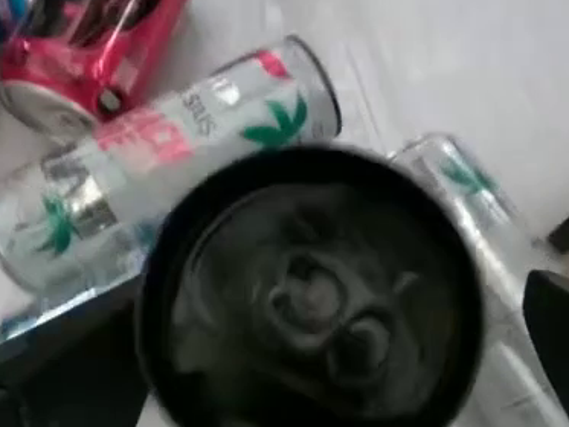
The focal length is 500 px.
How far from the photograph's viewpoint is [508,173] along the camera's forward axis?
0.255 m

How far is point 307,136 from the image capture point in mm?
225

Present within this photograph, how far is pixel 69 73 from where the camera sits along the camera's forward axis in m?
0.224

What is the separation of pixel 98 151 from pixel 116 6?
79 mm

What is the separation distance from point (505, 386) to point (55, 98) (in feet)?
0.719

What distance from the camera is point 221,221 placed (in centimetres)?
9.1

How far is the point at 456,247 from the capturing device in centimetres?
8.4

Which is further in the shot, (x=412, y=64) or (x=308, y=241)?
(x=412, y=64)

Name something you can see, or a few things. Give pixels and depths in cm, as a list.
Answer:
- upright can [308, 302]: 9.0 cm

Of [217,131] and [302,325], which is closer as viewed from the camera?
[302,325]

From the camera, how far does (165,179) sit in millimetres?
208

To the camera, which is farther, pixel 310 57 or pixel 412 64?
pixel 412 64

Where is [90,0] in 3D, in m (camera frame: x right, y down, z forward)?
(-0.091, -0.100, 0.235)

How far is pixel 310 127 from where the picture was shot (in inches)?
8.80

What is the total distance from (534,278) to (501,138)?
0.593 ft

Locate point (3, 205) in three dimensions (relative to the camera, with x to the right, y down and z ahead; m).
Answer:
(-0.113, -0.003, 0.203)

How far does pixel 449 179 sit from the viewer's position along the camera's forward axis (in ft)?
0.632
